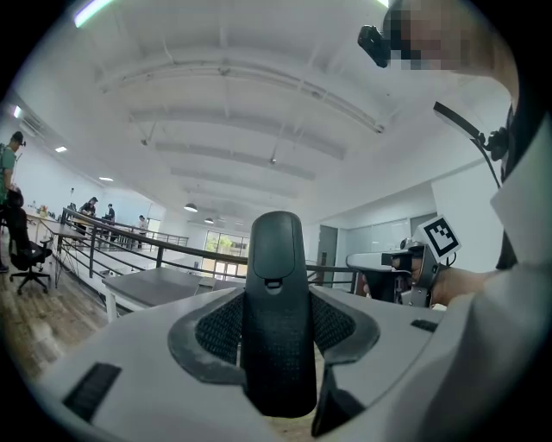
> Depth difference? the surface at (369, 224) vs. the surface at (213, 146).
about 0.60 m
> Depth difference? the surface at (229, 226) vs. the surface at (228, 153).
about 3.95 m
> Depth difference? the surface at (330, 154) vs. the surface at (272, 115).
about 0.63 m
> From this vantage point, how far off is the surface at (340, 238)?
about 5.03 m
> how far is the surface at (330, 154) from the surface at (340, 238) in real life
about 3.41 m
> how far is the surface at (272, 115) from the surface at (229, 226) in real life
about 6.60 m
